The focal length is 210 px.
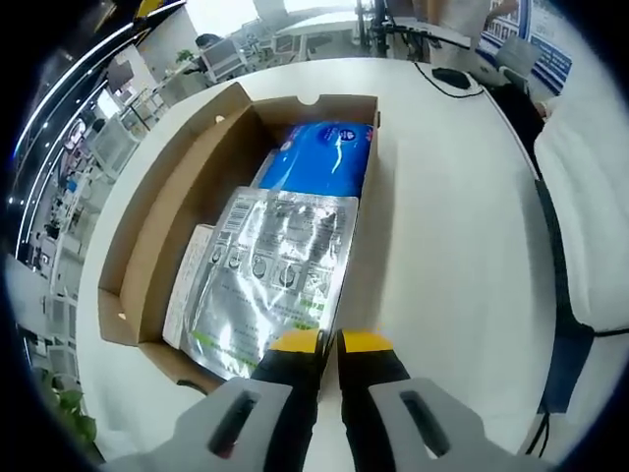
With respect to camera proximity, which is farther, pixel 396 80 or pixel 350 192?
pixel 396 80

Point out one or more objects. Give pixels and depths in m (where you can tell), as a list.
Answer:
- blue soft pack (324, 157): 0.179 m
- shoe box (147, 236)
- silver foil pouch (280, 270): 0.139 m
- pale printed packet (187, 280): 0.146 m
- white table (442, 226): 0.198 m

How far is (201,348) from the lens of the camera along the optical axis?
0.121 m

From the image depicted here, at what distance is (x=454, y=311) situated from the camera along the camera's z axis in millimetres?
162

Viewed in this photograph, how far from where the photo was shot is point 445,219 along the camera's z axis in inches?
7.90

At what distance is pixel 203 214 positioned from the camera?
0.579 feet

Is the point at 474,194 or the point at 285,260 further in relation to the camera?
the point at 474,194

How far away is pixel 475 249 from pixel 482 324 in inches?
3.14

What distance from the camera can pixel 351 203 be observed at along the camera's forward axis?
0.153 m

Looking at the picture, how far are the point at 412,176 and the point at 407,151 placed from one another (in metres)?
0.044

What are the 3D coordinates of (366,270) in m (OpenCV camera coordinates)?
(0.037, 0.031, 0.194)

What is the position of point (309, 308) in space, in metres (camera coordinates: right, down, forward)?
(-0.012, 0.045, 0.127)

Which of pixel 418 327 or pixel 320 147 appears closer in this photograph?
pixel 418 327

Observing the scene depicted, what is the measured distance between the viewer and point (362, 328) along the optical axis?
6.79 inches

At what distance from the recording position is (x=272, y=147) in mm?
251

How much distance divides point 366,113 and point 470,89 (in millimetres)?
403

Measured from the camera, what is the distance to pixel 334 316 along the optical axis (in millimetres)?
124

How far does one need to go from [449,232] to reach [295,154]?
17.8 cm
